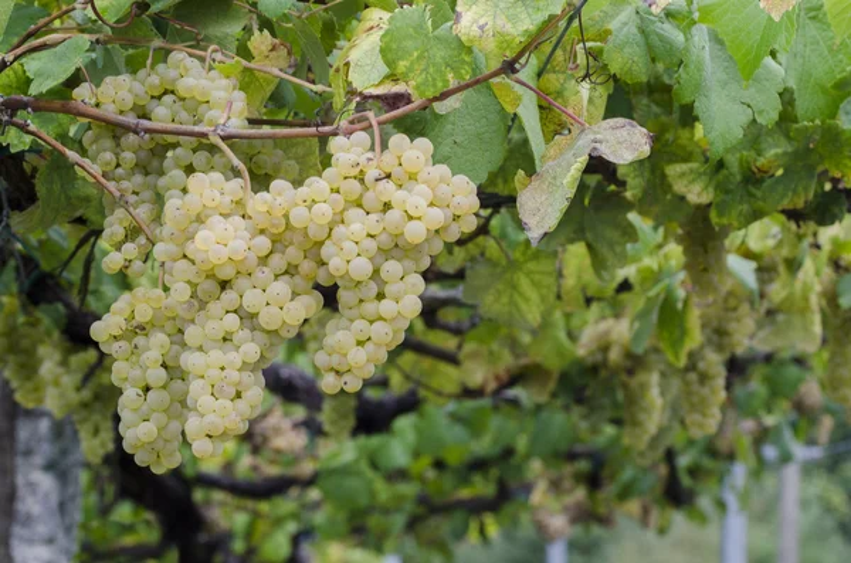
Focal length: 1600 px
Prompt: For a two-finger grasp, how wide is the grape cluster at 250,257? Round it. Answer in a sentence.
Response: The physical width of the grape cluster at 250,257 comes out to 0.23 meters.

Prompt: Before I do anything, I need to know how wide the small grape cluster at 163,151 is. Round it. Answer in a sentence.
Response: The width of the small grape cluster at 163,151 is 0.12 meters.

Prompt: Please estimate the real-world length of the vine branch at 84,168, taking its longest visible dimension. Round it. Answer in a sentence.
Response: In the real world, the longest dimension of the vine branch at 84,168 is about 0.12 meters.

